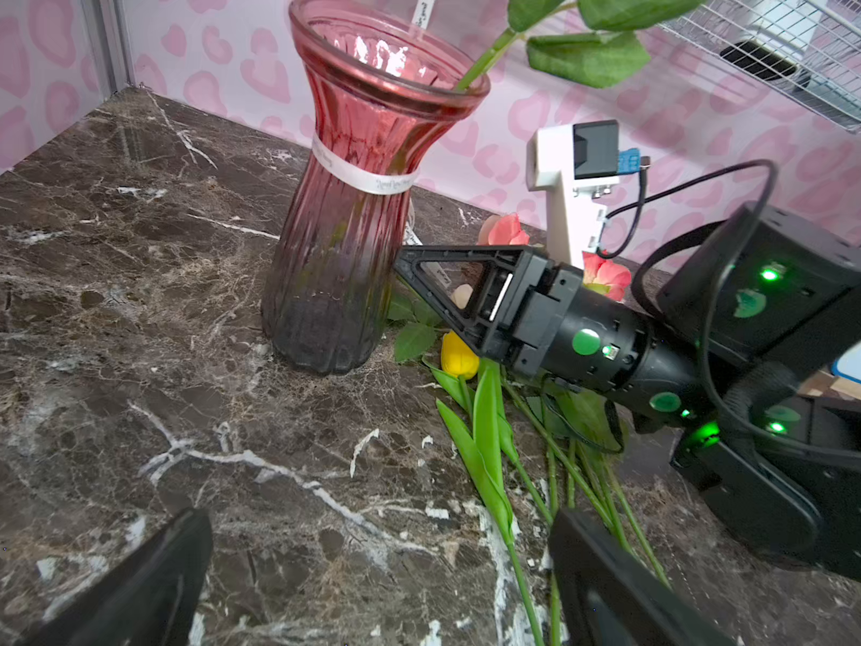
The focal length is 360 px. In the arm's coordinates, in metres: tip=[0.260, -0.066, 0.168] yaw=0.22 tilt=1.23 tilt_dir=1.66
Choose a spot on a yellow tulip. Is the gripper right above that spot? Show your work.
Yellow tulip: pixel (461, 362)
Going straight down, the gripper lands at: (285, 605)
Offset right in the image ~ 0.122 m
Offset up in the image ~ 0.163 m
Image right, in the arm's axes = (cos(yaw), sin(yaw)) = (cos(0.22), sin(0.22)) = (0.976, 0.218)
Image up, in the arm's axes = (-sin(yaw), cos(yaw)) = (-0.218, 0.976)
Move = offset right * image right + offset up * image up = 0.122 * (0.976, 0.218) + 0.163 * (-0.218, 0.976) = (0.084, 0.186) m
New position = tip + move = (0.260, -0.066) + (0.084, 0.186) = (0.344, 0.120) m
Distance to move = sqrt(0.084**2 + 0.186**2) = 0.204 m
Lined up (within 0.02 m)? 0.204 >= 0.02, so no
